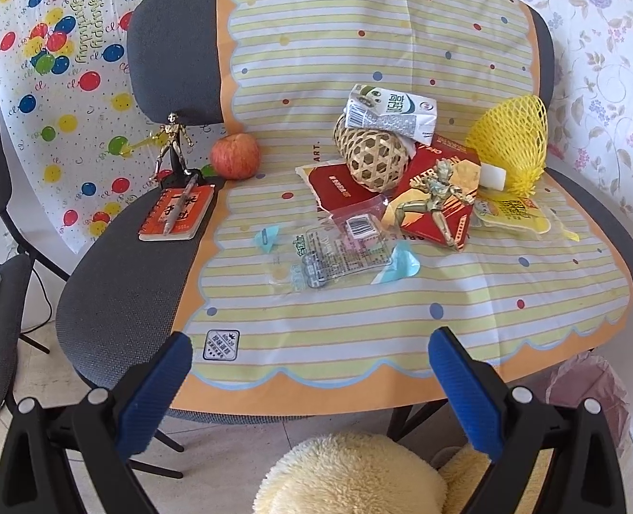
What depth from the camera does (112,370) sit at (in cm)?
20.5

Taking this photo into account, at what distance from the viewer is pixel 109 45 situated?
342 mm

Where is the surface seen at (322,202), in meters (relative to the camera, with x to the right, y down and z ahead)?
(0.007, -0.063, 0.335)

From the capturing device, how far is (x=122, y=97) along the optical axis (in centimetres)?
42.6

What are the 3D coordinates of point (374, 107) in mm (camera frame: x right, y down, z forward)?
(69, -174, 310)

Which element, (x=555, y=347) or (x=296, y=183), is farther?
(x=296, y=183)

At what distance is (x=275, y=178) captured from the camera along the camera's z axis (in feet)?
1.37

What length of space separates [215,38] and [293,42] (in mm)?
120

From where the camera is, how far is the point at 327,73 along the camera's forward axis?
1.184 feet

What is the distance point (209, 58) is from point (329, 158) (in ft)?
0.83

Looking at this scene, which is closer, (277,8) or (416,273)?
(416,273)

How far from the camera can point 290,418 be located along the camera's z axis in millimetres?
196

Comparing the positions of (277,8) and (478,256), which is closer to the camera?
(478,256)

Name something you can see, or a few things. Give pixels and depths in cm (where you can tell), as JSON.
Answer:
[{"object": "apple", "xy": [235, 155], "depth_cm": 38.2}, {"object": "striped cloth", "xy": [358, 313], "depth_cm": 23.4}, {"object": "pen", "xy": [177, 213], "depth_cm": 33.5}, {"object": "milk carton", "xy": [389, 112], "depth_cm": 30.2}, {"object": "yellow foam fruit net", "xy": [509, 141]}, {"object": "woven ball", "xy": [372, 155], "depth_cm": 29.9}]

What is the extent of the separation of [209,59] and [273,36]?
10.1 cm

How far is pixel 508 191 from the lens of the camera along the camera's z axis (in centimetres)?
35.0

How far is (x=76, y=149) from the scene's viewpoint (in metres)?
0.45

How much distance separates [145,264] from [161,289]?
51 millimetres
